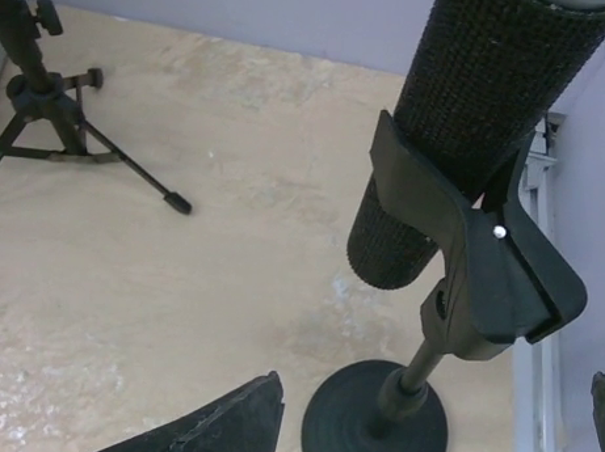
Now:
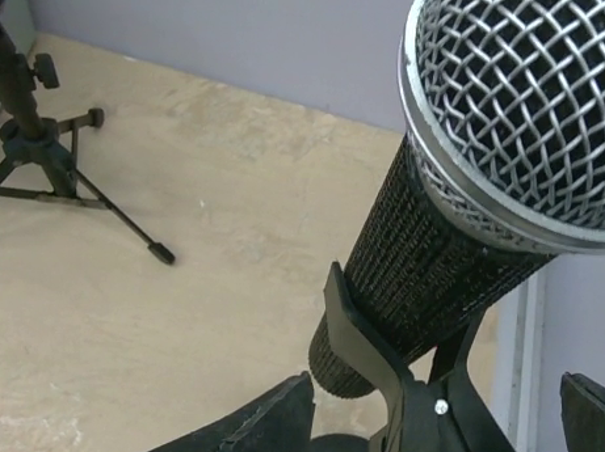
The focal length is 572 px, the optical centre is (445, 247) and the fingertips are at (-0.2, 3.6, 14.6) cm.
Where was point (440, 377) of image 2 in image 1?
[495, 209]
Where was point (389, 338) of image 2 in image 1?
[444, 170]
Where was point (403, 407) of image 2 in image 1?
[464, 236]
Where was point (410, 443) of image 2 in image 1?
[475, 264]
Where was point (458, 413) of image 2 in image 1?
[516, 237]
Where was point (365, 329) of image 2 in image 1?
[421, 161]
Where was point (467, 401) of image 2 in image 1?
[523, 226]
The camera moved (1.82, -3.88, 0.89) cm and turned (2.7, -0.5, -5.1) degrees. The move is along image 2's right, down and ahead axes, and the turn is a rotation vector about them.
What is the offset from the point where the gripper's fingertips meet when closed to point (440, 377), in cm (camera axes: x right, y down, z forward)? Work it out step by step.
Match in image 1: (495, 209)
Lens distortion: small
Corrected for the turn = (495, 209) rotated by (-2.7, 0.5, 5.1) degrees = (502, 241)
Shift in y = 241 - 377 = -136 px
Pixels from centre = 241 - 247 = -6 px
Depth = (focal length * move down - pixels from centre * move ahead) / shift = (572 * (-3.88) - (-6) * 0.89) / (-136) = (-2219.36 - (-5.34)) / (-136) = -2214.02 / (-136) = 16.3 cm
Right of the camera = (x - centre x) * depth / focal length = (440 - 445) * 16.3 / 572 = -0.1 cm
Down from the camera = (y - centre y) * depth / focal length = (377 - 247) * 16.3 / 572 = 3.7 cm
Offset = (right, down, depth) - fingertips = (-0.1, 3.7, 16.3) - (-0.2, 3.6, 14.6) = (0.1, 0.1, 1.7) cm
Between the fingers? maybe
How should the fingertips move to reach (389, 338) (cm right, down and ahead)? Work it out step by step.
Match in image 1: (444, 170)
Lens distortion: small
Corrected for the turn = (444, 170) rotated by (-2.7, 0.5, 5.1) degrees = (455, 198)
Shift in y = 198 - 338 = -140 px
Pixels from centre = 198 - 247 = -49 px
Depth = (focal length * move down - pixels from centre * move ahead) / shift = (572 * (-3.88) - (-49) * 0.89) / (-140) = (-2219.36 - (-43.61)) / (-140) = -2175.75 / (-140) = 15.5 cm
Right of the camera = (x - centre x) * depth / focal length = (389 - 445) * 15.5 / 572 = -1.5 cm
Down from the camera = (y - centre y) * depth / focal length = (338 - 247) * 15.5 / 572 = 2.5 cm
Offset = (right, down, depth) - fingertips = (-1.5, 2.5, 15.5) - (-0.2, 3.6, 14.6) = (-1.3, -1.1, 0.9) cm
Between the fingers? maybe
